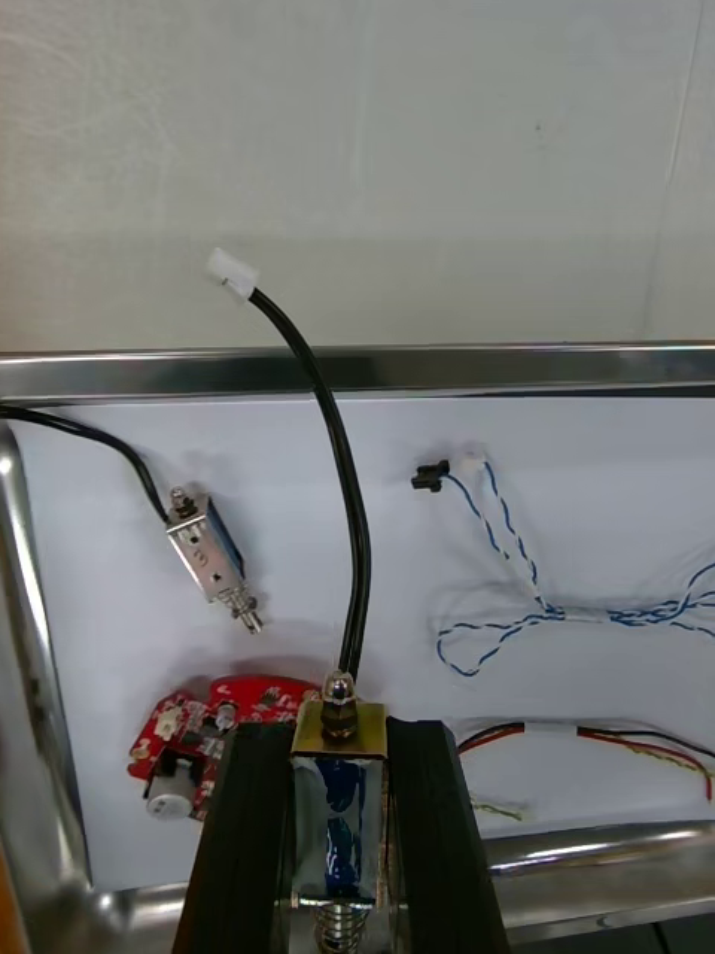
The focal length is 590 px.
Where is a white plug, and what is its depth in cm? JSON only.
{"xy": [245, 279], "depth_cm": 16.9}
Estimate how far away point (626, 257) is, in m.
0.184
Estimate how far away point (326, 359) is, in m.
0.149
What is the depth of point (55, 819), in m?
0.217
